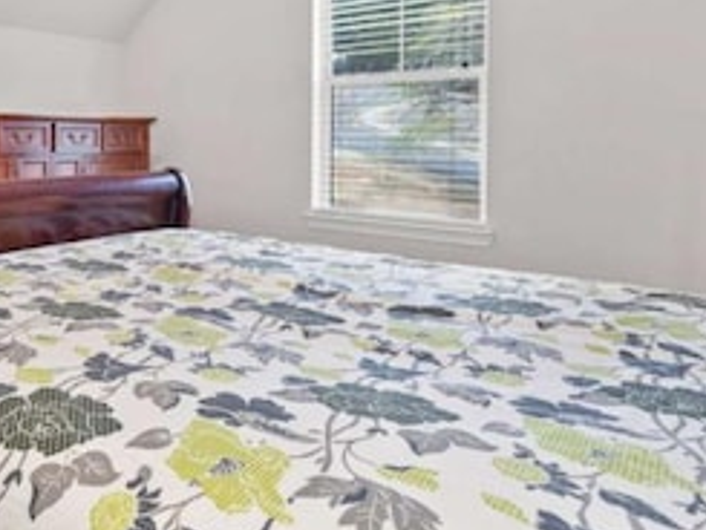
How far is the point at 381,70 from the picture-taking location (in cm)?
370

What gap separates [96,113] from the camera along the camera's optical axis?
449cm

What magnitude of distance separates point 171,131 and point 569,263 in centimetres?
243

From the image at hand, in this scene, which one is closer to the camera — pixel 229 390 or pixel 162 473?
pixel 162 473

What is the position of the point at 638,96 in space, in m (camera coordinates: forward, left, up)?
(3.13, -1.08, 0.71)

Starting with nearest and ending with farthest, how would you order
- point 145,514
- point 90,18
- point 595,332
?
point 145,514 < point 595,332 < point 90,18

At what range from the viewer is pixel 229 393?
0.95 m

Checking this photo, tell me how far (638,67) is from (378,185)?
1272 mm

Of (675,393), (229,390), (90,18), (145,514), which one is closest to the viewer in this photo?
(145,514)

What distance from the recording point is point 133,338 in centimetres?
113

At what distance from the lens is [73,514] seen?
0.71 meters

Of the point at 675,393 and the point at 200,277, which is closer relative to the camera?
the point at 675,393

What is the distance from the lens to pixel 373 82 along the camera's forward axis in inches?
147

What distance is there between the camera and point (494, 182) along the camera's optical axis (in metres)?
3.48

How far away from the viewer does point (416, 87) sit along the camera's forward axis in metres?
3.65

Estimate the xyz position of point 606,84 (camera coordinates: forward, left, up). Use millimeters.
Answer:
(3176, -990, 773)

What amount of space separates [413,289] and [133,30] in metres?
3.61

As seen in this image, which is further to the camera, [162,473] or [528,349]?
[528,349]

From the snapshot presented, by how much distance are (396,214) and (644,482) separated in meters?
2.95

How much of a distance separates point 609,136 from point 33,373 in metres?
2.79

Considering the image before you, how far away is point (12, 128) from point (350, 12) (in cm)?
192

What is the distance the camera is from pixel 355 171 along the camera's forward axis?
3.86 meters

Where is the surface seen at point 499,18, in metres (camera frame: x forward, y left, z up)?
(3.34, -0.63, 1.14)
